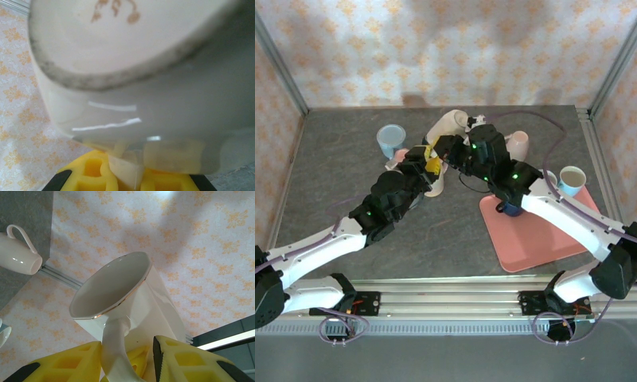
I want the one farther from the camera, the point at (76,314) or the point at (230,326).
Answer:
The point at (230,326).
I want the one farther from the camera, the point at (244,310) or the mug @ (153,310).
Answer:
The point at (244,310).
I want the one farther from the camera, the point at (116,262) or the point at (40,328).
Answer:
The point at (40,328).
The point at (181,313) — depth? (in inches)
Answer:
32.2 inches.
